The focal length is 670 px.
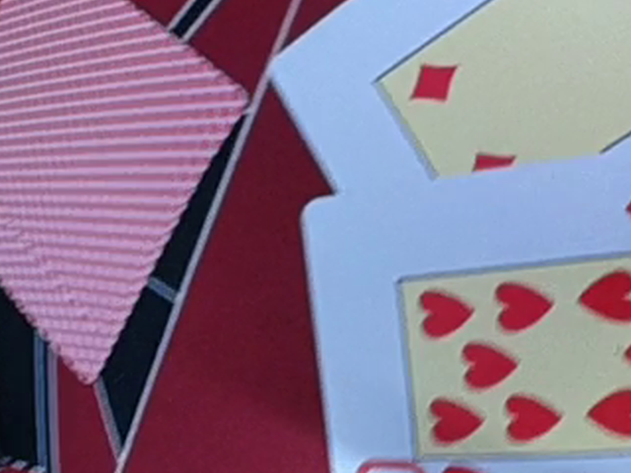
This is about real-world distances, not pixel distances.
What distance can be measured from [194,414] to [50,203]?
0.062 m

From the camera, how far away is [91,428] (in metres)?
0.147

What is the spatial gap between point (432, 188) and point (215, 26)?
0.056 metres

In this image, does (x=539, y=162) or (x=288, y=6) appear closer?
(x=539, y=162)

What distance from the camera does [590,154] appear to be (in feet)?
0.322

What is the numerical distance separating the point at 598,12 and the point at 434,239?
0.151ft

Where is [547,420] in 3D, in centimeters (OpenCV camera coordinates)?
(3.7, 2.9, 10.1)

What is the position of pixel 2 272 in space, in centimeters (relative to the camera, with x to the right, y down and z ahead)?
(-8.1, 0.9, 16.1)

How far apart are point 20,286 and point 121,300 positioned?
0.036 metres

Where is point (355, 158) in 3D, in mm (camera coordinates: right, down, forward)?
(7, -14, 117)

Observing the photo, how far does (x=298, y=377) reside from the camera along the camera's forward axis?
0.399 ft

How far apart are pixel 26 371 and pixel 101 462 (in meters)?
0.032

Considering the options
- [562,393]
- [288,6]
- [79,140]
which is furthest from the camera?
[79,140]

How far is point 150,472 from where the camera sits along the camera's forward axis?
0.454 feet

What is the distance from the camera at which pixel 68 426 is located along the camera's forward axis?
15.1 centimetres

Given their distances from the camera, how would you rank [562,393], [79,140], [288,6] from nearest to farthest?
[562,393], [288,6], [79,140]

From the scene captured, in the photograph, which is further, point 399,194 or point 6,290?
point 6,290

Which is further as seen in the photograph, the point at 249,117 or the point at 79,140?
the point at 79,140

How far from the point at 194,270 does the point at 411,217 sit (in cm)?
4.6

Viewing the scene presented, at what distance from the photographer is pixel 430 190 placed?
0.110 meters

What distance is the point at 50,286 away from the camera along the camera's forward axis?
0.501 ft

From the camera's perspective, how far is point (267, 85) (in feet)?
0.409

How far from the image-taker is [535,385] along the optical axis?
10.2 centimetres
